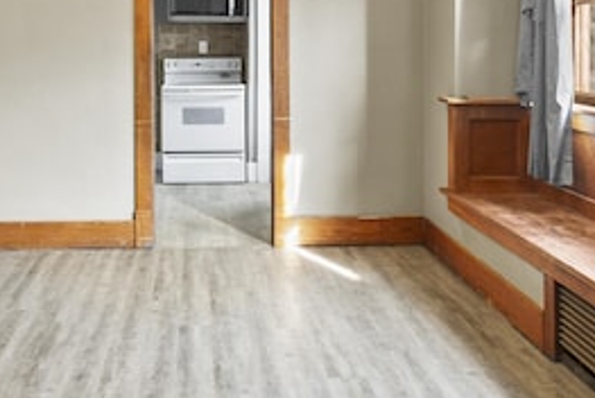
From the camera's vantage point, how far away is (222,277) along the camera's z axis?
5.37 metres

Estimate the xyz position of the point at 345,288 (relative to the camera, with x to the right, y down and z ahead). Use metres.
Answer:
(0.25, 0.48, 5.12)

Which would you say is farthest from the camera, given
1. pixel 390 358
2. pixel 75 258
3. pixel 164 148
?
pixel 164 148

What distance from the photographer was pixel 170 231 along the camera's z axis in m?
6.62

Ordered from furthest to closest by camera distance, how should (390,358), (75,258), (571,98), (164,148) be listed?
(164,148), (75,258), (571,98), (390,358)

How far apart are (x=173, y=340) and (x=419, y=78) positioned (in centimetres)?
278

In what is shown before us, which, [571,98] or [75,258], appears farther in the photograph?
[75,258]

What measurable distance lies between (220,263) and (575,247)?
235 cm

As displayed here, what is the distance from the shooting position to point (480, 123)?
18.0 feet

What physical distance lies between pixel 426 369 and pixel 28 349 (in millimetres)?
1661

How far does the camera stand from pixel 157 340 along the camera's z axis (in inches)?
163

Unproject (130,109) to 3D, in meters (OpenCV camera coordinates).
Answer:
(-1.08, -0.58, 5.94)

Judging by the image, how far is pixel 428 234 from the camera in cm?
612

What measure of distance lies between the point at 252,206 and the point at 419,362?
12.9 feet

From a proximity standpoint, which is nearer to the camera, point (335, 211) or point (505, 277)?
point (505, 277)

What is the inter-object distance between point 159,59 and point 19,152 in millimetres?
3748

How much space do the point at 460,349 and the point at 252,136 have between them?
5.34 metres

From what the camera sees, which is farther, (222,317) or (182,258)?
(182,258)

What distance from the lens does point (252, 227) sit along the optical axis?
6.84 meters

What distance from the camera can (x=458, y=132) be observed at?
18.0 feet

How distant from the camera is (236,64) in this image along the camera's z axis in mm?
9424

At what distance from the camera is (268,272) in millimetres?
5498

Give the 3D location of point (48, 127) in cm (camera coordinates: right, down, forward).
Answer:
(-161, -46, 590)
